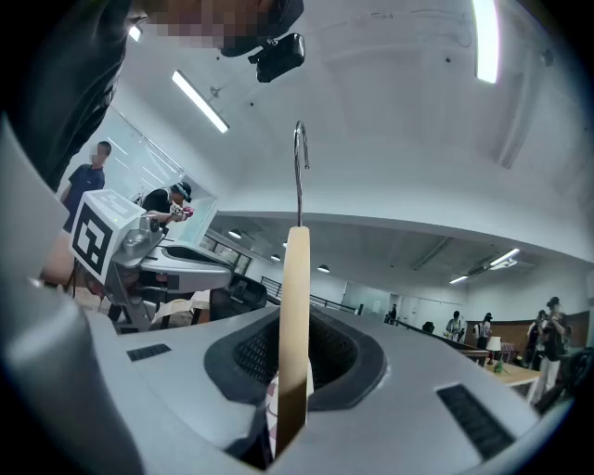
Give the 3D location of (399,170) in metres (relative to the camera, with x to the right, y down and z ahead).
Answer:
(1.403, -0.883, 1.528)

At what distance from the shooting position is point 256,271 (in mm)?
6943

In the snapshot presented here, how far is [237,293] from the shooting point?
0.868 metres

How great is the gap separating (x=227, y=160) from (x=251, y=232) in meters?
3.164

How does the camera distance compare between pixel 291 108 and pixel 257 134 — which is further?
pixel 257 134

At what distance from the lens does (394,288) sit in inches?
179.03

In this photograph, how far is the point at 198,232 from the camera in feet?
9.016

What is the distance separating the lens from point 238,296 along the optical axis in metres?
0.867

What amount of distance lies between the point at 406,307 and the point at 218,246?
8.433m

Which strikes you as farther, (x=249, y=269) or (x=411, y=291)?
(x=249, y=269)

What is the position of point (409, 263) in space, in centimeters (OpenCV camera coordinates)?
(426.8, 105.6, 431.9)

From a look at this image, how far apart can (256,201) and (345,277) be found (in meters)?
4.761

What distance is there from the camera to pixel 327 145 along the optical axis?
2.374 m

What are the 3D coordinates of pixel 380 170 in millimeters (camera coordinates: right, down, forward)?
(1178, -912, 1670)

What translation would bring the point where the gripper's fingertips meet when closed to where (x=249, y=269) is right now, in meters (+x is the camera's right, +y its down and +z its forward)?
(-2.345, 1.674, 6.724)

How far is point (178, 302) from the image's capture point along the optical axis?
0.913 metres

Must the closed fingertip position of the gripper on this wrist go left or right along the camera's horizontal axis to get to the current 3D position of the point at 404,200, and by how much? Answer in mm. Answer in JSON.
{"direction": "right", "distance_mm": 1255}

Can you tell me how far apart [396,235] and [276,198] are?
3.349m

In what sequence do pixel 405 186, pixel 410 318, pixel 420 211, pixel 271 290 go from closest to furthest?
pixel 420 211, pixel 405 186, pixel 410 318, pixel 271 290

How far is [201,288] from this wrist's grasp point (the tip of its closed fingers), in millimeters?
108

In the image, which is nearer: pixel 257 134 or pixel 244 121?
pixel 244 121

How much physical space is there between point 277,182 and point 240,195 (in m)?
0.995

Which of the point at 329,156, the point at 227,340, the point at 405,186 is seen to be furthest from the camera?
the point at 329,156

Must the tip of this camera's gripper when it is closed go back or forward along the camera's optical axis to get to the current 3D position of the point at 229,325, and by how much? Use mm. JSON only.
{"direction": "back", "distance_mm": 41}

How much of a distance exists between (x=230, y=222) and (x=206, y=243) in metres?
1.671

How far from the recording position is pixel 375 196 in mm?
1543

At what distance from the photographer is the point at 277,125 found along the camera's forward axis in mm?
2275
